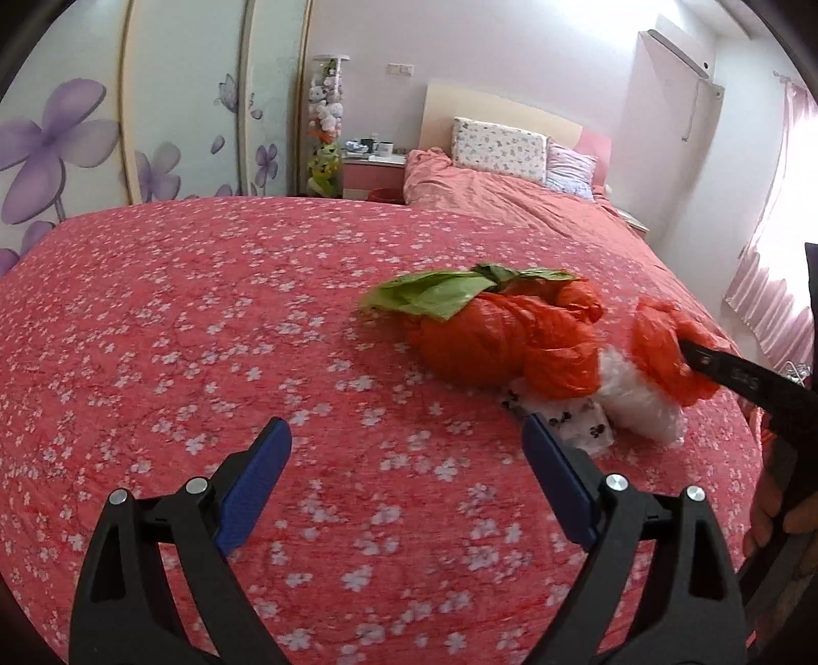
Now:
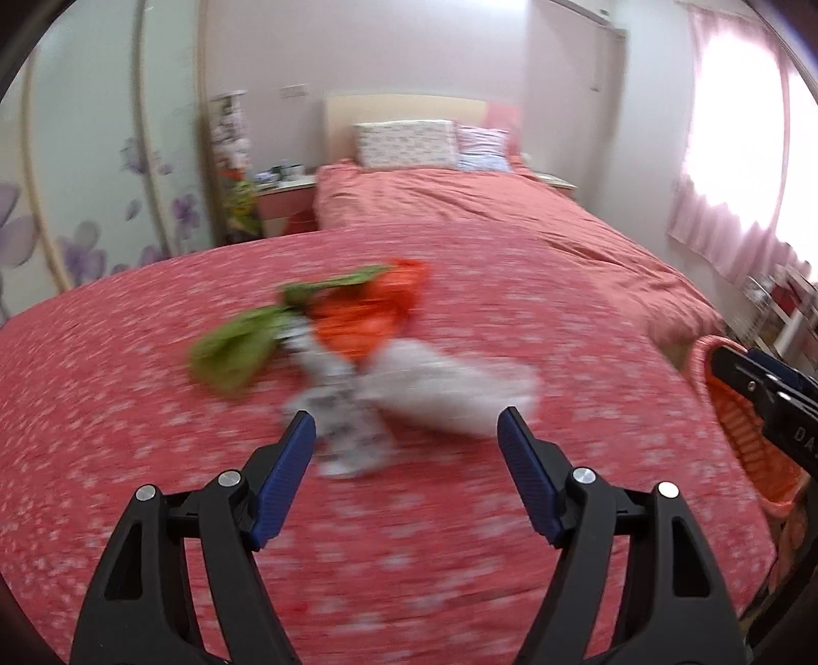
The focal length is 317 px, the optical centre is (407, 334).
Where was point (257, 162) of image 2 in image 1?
[344, 130]
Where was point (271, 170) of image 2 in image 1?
[361, 141]
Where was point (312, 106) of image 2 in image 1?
[413, 88]
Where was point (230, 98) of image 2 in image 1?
[334, 61]
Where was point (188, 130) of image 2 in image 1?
[285, 82]
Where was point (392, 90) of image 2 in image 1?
[495, 93]
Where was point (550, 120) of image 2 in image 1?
[637, 160]
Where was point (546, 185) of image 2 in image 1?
[624, 223]
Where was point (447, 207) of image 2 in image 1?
[535, 221]
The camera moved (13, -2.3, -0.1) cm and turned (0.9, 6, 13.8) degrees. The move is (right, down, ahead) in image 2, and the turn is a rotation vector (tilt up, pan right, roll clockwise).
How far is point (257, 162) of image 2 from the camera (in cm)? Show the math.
Same point in image 1: (344, 130)
Lens distortion: too large to triangulate
Estimated depth ≈ 188.6 cm
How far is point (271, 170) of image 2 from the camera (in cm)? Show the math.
Same point in image 1: (361, 141)
Lens distortion: too large to triangulate
Estimated depth ≈ 186.4 cm
